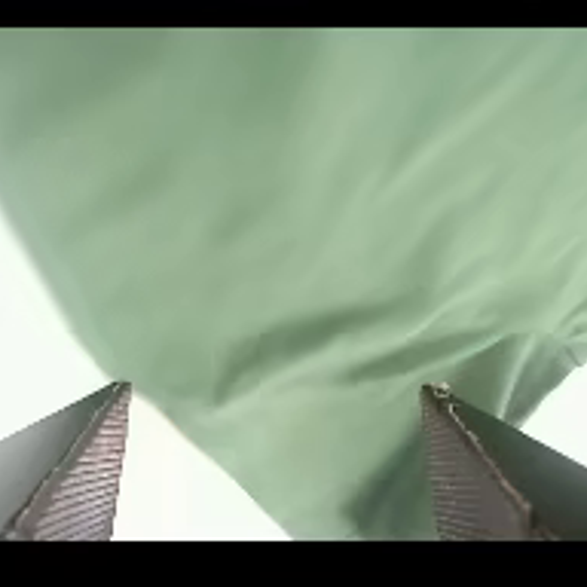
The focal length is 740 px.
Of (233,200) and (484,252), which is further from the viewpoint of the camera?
(484,252)

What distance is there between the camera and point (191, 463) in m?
0.289

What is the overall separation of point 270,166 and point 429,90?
0.181 ft

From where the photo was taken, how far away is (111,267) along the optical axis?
21.0cm

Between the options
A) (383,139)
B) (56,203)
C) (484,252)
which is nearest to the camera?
(56,203)

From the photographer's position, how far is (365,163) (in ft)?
0.758

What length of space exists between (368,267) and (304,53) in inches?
3.57

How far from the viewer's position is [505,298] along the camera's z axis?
32.1 centimetres

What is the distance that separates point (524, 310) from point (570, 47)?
130mm

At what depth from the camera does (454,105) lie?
23.3 centimetres

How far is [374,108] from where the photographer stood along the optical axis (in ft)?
0.718

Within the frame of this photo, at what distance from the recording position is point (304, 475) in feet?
1.097

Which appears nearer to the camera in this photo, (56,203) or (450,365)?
(56,203)

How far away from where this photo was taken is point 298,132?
0.211m

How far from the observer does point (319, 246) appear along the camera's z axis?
24.5 cm

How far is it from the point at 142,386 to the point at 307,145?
9.9 centimetres

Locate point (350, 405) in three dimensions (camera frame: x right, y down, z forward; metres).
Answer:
(0.024, 0.048, 0.315)

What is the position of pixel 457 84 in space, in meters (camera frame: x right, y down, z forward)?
(0.050, -0.065, 0.228)

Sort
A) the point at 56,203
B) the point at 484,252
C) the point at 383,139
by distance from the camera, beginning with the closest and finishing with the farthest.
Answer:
the point at 56,203 → the point at 383,139 → the point at 484,252

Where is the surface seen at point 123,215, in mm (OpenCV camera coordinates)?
(-46, -21, 201)

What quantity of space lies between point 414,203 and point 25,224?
0.422ft

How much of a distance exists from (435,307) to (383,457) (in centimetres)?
9.5

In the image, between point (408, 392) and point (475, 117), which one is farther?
point (408, 392)
